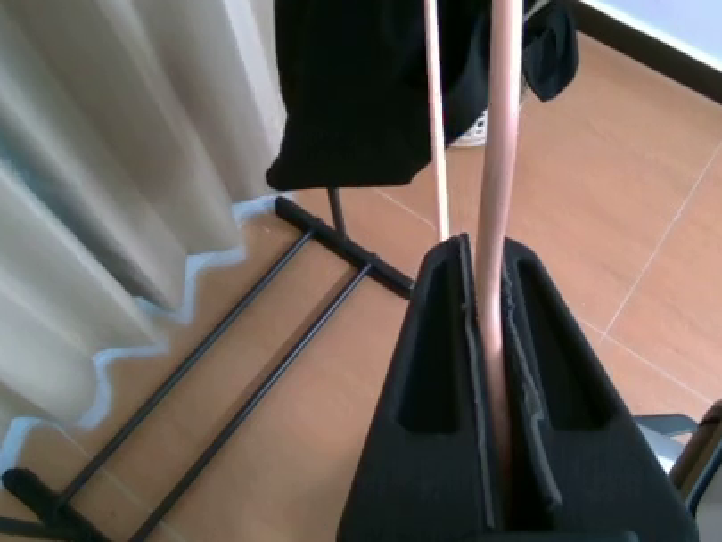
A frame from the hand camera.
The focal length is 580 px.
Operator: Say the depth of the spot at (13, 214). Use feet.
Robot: Approximately 3.0 feet
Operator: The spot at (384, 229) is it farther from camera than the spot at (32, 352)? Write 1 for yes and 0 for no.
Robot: 1
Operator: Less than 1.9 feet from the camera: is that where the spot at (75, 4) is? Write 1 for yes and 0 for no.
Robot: 0
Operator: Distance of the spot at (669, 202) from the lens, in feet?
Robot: Approximately 4.6 feet
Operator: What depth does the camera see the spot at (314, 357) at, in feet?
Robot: Approximately 4.1 feet
